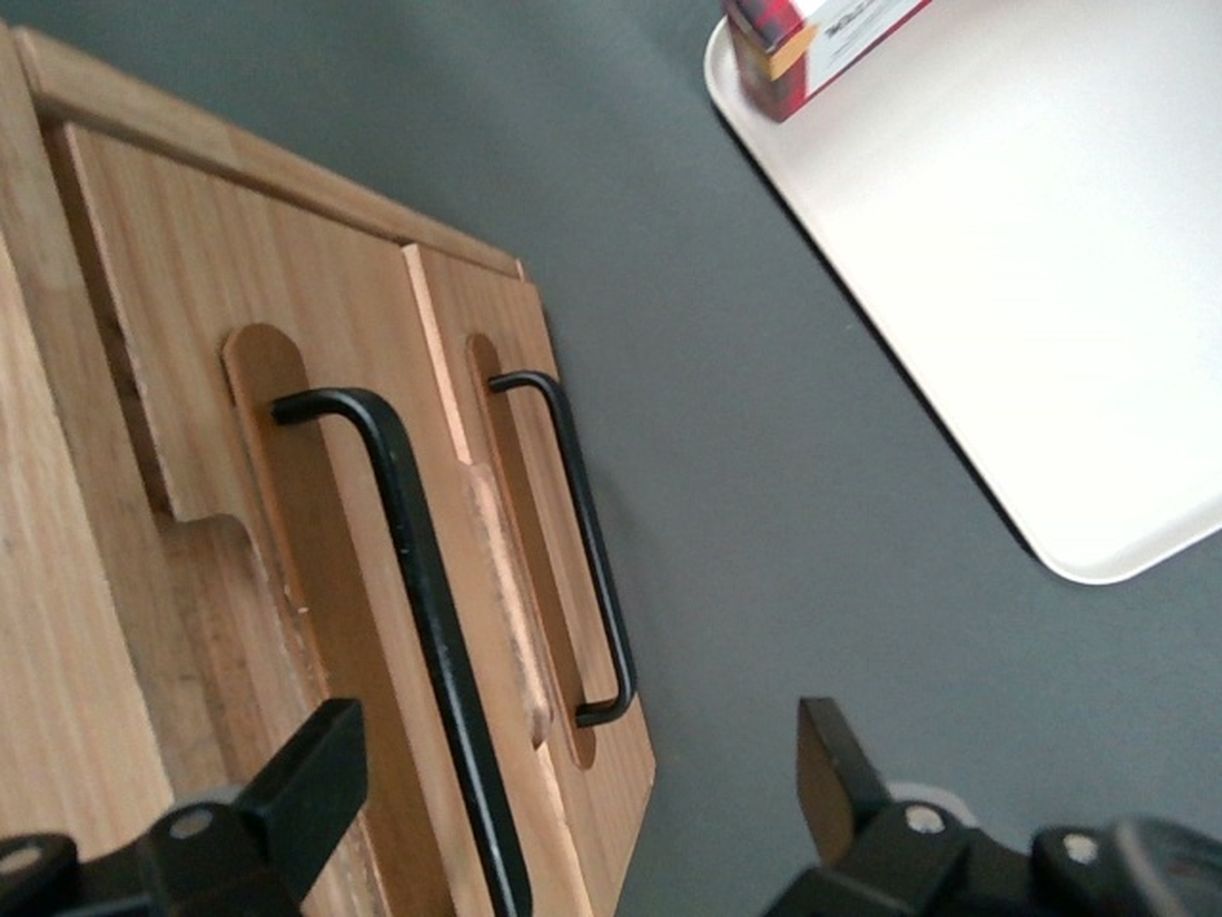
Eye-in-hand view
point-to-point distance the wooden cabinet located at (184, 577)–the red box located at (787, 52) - 32.1 cm
